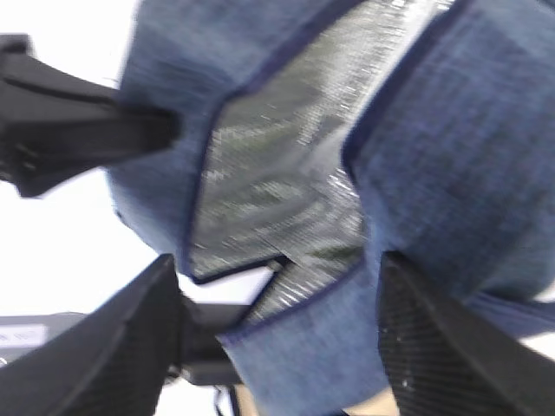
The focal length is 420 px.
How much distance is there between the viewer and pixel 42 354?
72mm

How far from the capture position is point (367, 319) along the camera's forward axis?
0.149 metres

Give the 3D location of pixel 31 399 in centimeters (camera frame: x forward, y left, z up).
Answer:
(5.8, 3.4, -2.8)

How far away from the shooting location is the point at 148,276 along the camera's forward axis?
0.100m

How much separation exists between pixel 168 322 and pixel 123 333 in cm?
2.9

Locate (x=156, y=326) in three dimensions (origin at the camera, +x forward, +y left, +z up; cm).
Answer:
(9.9, 2.8, -3.1)

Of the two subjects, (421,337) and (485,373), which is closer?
(485,373)

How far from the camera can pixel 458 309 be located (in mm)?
87

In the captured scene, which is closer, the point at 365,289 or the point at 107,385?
the point at 107,385

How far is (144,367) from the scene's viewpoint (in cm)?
9.2

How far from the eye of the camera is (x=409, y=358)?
0.093 meters

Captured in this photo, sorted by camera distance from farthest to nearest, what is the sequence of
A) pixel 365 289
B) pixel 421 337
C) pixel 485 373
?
pixel 365 289
pixel 421 337
pixel 485 373

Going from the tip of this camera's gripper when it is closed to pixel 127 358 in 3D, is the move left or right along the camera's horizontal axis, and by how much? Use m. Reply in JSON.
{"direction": "left", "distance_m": 0.028}

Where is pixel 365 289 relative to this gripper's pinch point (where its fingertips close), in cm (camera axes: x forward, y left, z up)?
(2.5, -3.1, -0.8)

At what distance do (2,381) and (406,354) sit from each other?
3.02 inches

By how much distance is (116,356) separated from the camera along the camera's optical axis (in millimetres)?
76

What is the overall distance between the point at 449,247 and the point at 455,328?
38 millimetres

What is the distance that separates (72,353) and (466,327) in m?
0.071

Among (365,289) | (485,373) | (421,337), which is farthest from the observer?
(365,289)

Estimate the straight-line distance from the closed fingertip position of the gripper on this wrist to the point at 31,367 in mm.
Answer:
66

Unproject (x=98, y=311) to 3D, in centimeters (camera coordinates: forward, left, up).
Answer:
(8.6, 3.6, -2.4)

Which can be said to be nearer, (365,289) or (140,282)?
(140,282)

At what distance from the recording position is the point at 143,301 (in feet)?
0.295

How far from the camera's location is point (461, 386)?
6.9cm
